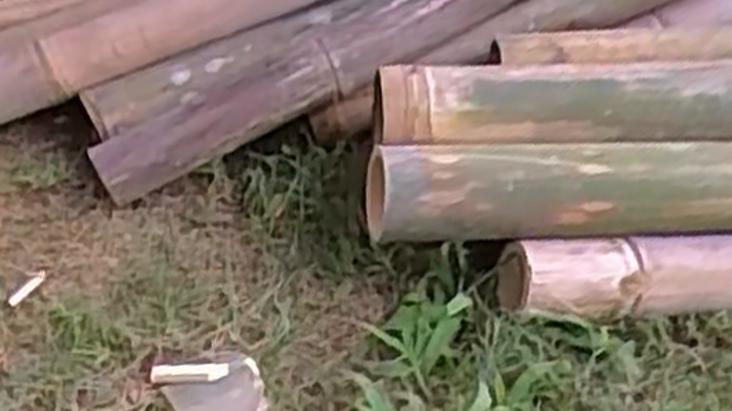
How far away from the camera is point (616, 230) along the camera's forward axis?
2.616ft

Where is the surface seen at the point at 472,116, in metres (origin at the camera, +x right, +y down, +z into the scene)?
(0.083, -0.069, 0.803)

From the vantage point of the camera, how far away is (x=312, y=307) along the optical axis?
31.56 inches

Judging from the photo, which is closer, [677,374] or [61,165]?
[677,374]

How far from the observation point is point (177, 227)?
0.842 m

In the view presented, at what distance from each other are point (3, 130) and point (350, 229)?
0.324m

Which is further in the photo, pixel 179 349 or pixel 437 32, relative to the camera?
pixel 437 32

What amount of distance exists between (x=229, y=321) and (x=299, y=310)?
5.8 cm

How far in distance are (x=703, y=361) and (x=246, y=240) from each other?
0.374 meters

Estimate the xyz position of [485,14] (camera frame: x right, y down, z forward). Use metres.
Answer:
(0.103, -0.166, 0.902)

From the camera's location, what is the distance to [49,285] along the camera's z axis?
78.6 cm

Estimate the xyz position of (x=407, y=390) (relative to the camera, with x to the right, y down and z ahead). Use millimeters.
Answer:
(30, 136, 746)

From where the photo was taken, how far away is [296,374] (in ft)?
2.484

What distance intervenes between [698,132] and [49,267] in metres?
0.524

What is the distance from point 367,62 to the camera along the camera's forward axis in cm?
87.9

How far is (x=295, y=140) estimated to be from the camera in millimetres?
896

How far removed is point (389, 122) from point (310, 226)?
12.5 cm

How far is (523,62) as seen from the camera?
2.782 feet

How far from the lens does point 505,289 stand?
0.816m

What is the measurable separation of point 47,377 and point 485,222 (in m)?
0.338
